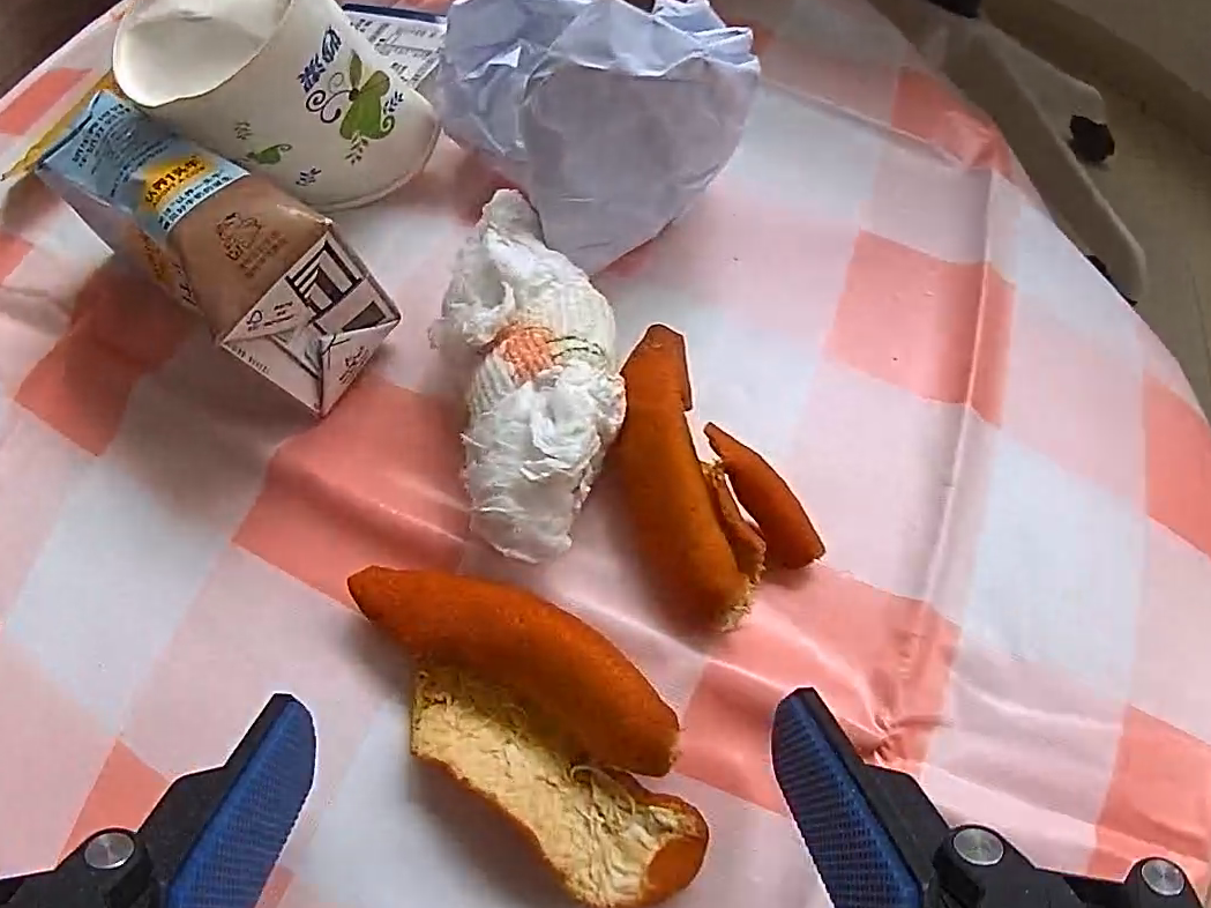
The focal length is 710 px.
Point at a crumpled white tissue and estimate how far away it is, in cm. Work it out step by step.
Pixel: (537, 402)
Endpoints: (465, 387), (616, 358)
Apparent size = sqrt((616 - 465)^2 + (387 - 358)^2) = 154 px
Physical size ≈ 3.2 cm
Distance = focal length * physical size / apparent size = 710 * 3.2 / 154 = 14.8 cm
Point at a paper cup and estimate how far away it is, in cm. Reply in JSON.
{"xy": [270, 67], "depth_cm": 12.7}
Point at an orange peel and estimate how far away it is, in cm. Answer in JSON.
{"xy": [546, 739], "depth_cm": 13.6}
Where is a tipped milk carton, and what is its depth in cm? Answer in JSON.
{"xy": [237, 265], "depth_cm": 12.6}
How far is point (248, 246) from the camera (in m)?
0.126
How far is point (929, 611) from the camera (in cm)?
14.3
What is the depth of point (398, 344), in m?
0.179
